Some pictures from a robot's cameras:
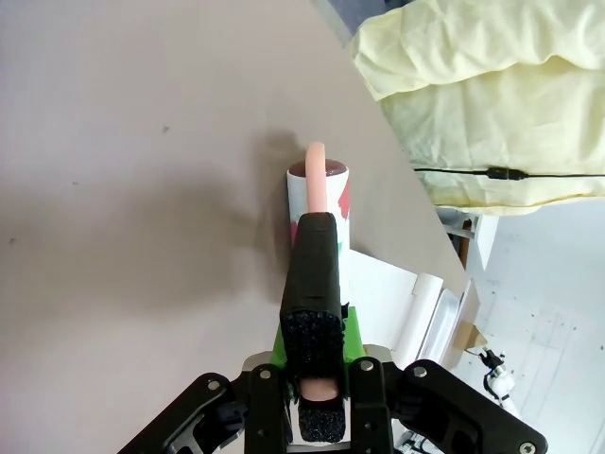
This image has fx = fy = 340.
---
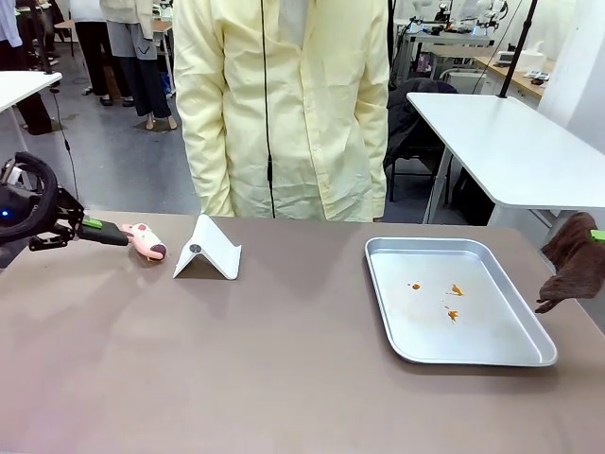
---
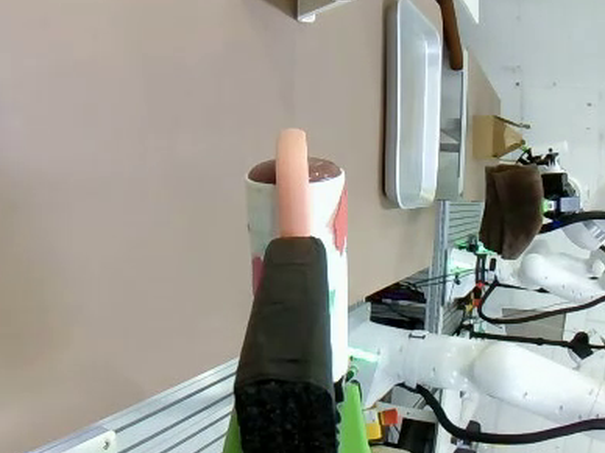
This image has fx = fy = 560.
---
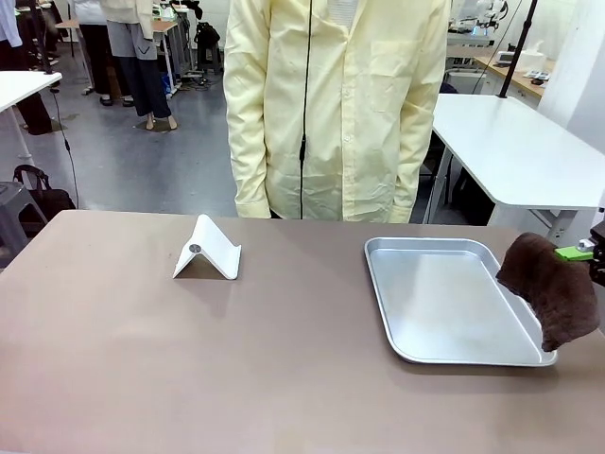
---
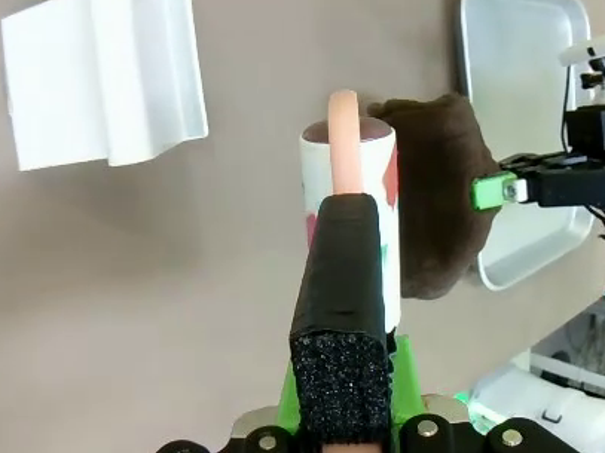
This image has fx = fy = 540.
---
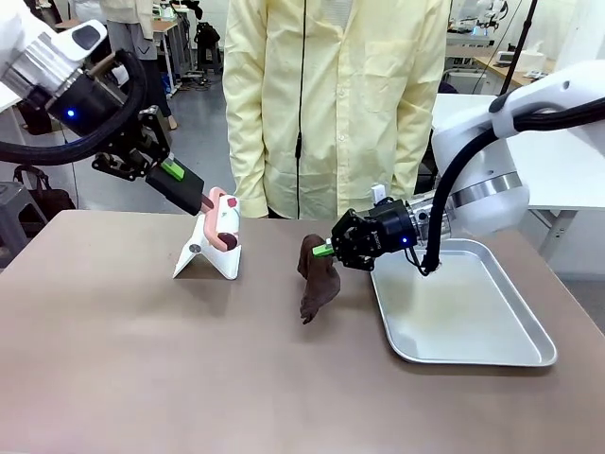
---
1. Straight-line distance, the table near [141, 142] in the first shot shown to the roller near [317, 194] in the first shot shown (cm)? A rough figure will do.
10 centimeters
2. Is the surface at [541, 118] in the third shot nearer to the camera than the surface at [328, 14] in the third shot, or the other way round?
the surface at [328, 14] in the third shot
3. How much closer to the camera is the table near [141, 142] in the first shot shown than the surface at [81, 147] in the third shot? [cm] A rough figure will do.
19 centimeters
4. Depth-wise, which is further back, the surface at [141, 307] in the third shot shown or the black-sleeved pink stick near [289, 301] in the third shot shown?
the surface at [141, 307] in the third shot shown
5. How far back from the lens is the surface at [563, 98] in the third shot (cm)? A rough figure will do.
377 centimeters
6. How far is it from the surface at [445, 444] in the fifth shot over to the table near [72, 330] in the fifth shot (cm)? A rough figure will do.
32 centimeters
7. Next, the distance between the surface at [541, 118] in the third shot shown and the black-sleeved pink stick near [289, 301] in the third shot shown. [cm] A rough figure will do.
422 centimeters
